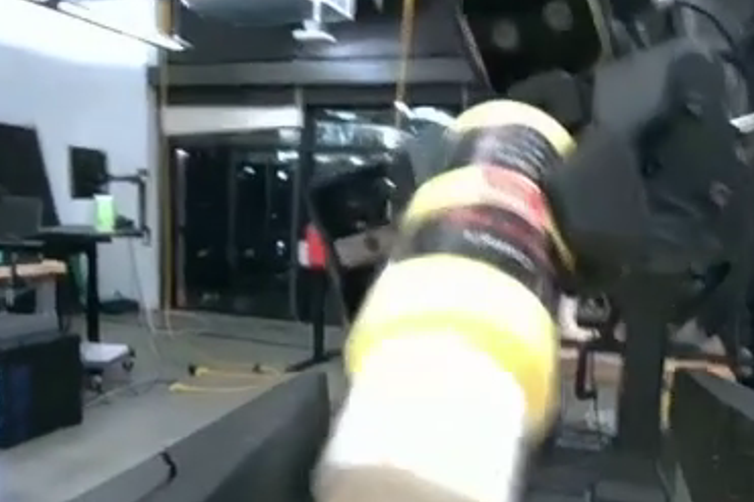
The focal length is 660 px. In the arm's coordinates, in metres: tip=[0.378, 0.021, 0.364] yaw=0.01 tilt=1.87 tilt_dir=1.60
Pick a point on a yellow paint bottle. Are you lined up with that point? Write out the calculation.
Yellow paint bottle: at (454, 336)
Going straight down, the gripper lands at: (512, 404)
Gap right in the picture ≈ -0.011 m
Gap up in the picture ≈ -0.014 m, after correcting for the viewing angle (in raw pixels, the point is above the landing spot)
Picture right, in the arm's axes = (cos(yaw), sin(yaw)) = (cos(0.01), sin(0.01)) = (1.000, 0.010)
Picture up, in the arm's axes = (-sin(yaw), cos(yaw)) = (-0.010, 1.000)
Move = gap right × picture right + gap up × picture up = -0.011 × (1.000, 0.010) + (-0.014) × (-0.010, 1.000) = (-0.011, -0.014) m
New position = tip + move = (0.378, 0.021) + (-0.011, -0.014) = (0.367, 0.007) m
Length of the move = √((-0.011)² + (-0.014)²) = 0.018 m
Lined up (within 0.02 m)? 0.018 < 0.02, so yes
